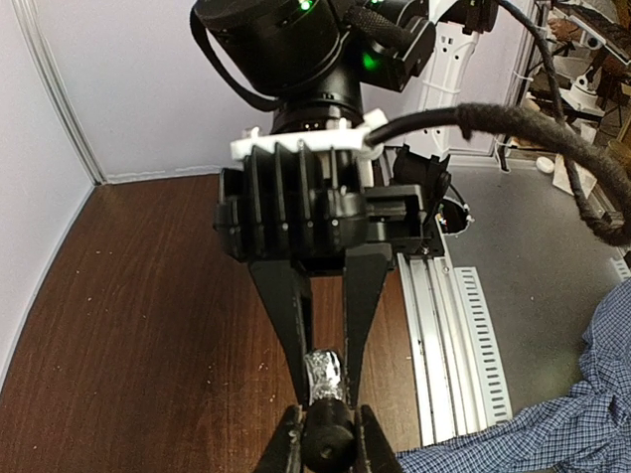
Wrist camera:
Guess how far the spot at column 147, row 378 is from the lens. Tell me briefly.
Estimated at 16.2in.
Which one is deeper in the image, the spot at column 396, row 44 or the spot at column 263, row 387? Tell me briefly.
It's the spot at column 263, row 387.
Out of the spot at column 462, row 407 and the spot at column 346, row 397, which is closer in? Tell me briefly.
It looks like the spot at column 346, row 397 is nearer.
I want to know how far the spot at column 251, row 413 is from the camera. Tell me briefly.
Looks like 14.9in.
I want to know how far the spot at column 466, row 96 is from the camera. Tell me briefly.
Roughly 24.3in.
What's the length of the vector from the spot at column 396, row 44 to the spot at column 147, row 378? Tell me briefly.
About 19.3in.
